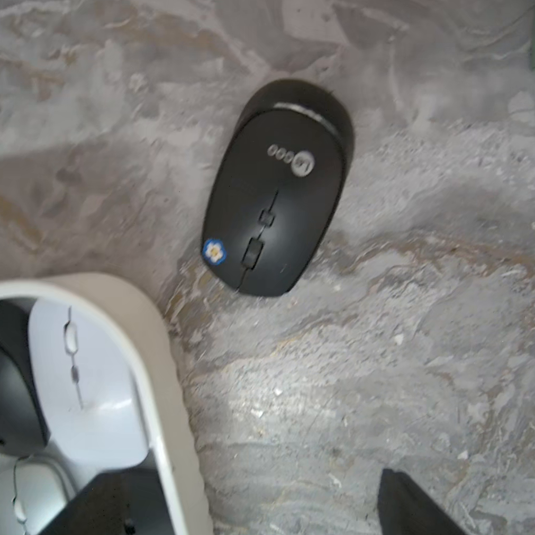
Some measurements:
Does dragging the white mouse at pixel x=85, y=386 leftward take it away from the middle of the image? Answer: yes
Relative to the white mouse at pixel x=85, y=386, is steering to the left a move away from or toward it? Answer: toward
